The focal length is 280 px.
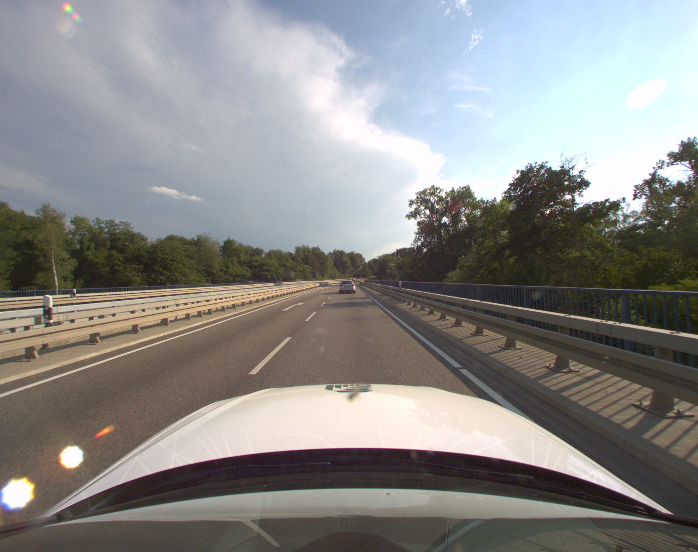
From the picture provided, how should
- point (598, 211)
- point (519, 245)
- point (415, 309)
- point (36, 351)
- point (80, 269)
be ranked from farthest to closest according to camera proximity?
point (80, 269), point (519, 245), point (598, 211), point (415, 309), point (36, 351)

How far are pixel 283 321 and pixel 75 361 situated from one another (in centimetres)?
560

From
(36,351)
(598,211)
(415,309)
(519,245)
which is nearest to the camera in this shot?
(36,351)

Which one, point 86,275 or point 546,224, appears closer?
point 546,224

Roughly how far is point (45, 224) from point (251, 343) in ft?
227

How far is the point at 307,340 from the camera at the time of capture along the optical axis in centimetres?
699

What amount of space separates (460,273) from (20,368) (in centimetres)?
3907

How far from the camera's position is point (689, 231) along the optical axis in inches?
1265

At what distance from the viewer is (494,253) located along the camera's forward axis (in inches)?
1009

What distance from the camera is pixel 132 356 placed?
580 cm

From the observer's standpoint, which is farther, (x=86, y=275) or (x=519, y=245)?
(x=86, y=275)

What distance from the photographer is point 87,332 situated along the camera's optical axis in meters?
6.27

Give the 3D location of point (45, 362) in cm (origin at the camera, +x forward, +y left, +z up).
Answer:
(516, 565, -158)

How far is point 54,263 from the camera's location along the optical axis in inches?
2095

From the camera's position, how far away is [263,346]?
647 centimetres

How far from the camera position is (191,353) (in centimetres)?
591

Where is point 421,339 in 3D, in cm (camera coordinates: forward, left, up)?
(702, -182, -155)

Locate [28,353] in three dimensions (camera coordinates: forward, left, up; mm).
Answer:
(5398, 6258, -1495)

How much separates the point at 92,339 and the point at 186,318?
3.66 m

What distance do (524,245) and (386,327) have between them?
25.2 metres

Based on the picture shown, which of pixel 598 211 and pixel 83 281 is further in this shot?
pixel 83 281

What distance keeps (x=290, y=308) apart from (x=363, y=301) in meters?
5.09

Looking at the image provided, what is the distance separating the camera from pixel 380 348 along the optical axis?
6.18m
